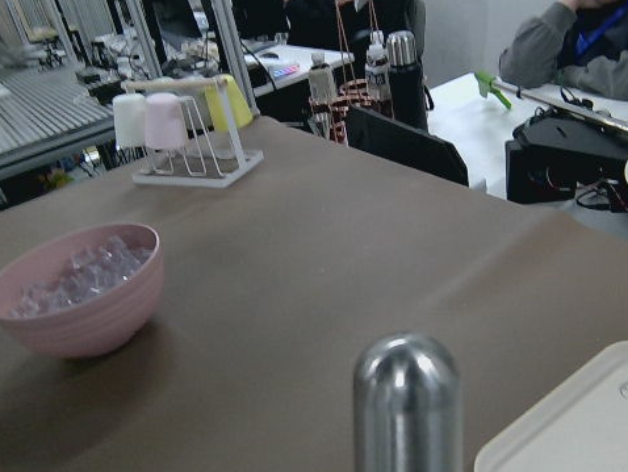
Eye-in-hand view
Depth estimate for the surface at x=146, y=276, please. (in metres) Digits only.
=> 0.683
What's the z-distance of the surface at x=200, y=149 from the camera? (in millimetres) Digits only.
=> 1170
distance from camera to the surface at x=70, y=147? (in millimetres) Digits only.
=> 1792
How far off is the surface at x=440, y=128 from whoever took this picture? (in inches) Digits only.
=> 55.5
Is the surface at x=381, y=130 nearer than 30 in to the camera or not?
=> no
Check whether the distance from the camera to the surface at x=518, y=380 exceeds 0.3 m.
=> yes
